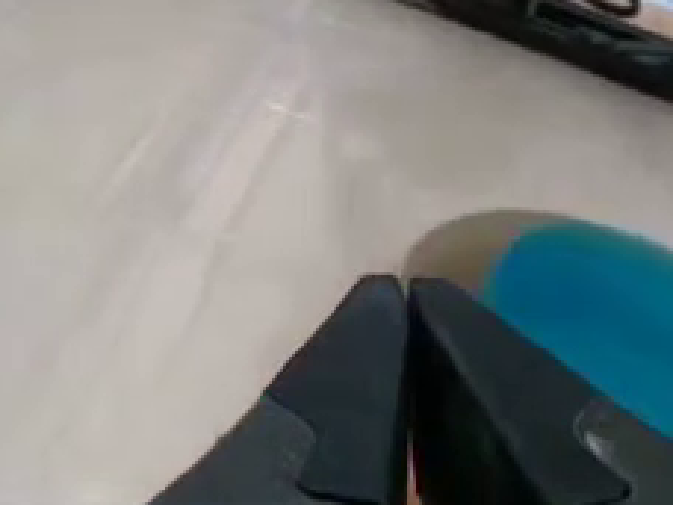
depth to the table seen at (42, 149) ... 461 mm
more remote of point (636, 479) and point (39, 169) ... Point (39, 169)
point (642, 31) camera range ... 713 mm
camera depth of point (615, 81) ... 704 mm
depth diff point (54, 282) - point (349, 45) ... -222 mm
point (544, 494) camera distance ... 63 mm
